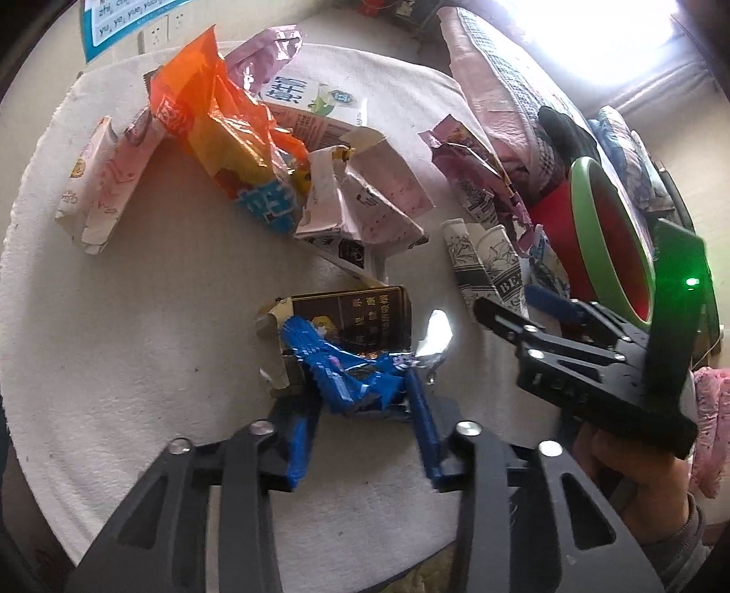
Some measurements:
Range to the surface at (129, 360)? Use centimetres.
Approx. 11.3cm
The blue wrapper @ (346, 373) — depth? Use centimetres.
Approx. 10.6cm
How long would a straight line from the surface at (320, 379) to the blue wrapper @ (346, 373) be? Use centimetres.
Approx. 1.1cm
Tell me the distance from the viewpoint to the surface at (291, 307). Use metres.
Approx. 0.139m
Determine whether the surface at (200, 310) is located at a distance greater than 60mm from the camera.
Yes
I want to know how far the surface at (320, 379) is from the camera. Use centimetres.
Approx. 10.3cm
